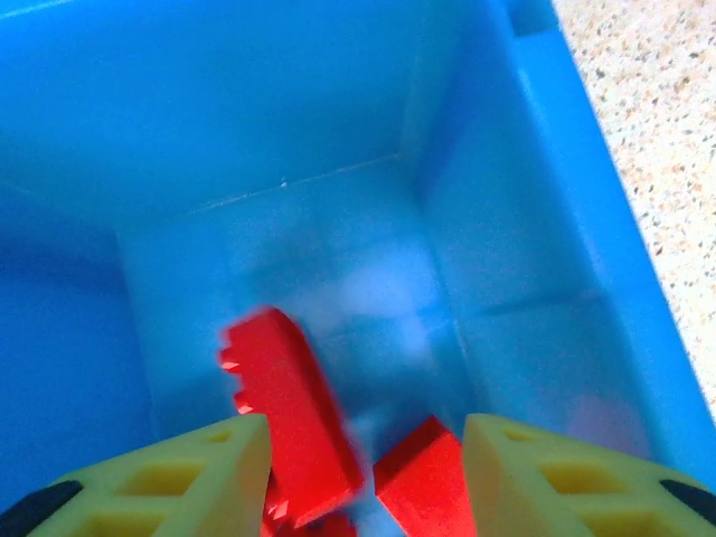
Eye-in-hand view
how far forward along the approach axis is the blurred red brick seen at column 291, row 415 relative to the finger tips
I need it in cm. Digits only.
3.3
How much left-right adjustment before the fingers are lined up with the blurred red brick seen at column 291, row 415 (cm)? Digits only. Positive means right.
-2.3
